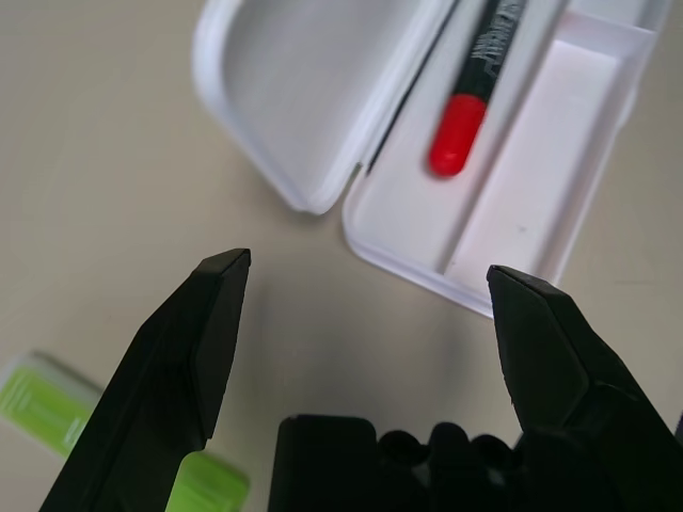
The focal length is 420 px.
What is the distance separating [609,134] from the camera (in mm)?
177

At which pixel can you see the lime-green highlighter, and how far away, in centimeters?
[43, 411], 16.3 centimeters

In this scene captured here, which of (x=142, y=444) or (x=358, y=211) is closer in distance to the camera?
(x=142, y=444)

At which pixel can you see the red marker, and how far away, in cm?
[470, 107], 17.4 cm

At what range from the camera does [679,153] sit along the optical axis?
0.566 ft

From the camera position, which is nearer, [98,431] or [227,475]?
[98,431]

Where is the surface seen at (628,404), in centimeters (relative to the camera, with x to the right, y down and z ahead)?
(4.8, 2.5, 7.0)

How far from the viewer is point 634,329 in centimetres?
15.8

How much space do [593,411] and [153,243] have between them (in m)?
0.175

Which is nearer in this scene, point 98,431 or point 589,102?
point 98,431

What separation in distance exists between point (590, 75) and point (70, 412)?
256mm

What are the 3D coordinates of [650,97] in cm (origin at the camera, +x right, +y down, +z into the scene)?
(13.3, -6.9, 18.0)

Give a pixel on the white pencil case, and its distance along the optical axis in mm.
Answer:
[311, 96], 146 mm

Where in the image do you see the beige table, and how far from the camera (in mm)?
[107, 160], 202 mm

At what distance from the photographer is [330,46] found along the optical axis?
14.6 centimetres

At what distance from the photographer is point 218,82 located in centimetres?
10.1

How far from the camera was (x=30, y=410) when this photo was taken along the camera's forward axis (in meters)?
0.164

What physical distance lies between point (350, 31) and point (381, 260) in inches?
3.42

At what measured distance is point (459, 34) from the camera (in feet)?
0.626

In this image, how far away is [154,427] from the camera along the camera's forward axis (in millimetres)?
72

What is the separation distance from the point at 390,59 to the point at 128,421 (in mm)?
169
